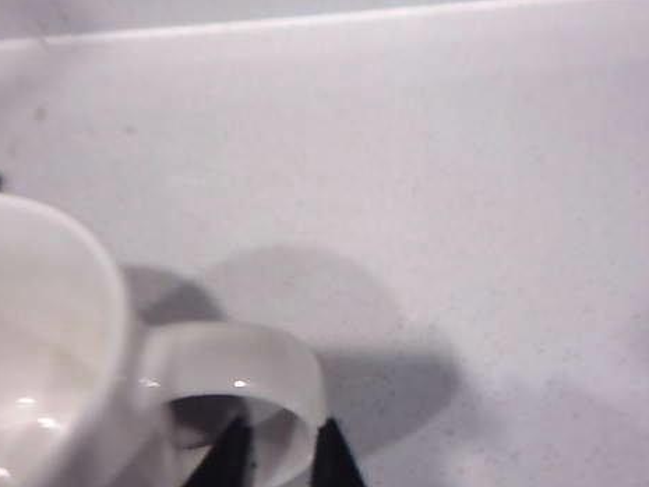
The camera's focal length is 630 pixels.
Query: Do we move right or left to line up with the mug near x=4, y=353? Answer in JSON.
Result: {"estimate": "left"}
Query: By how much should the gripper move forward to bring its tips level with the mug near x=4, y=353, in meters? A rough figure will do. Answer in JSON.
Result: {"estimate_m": 0.06}
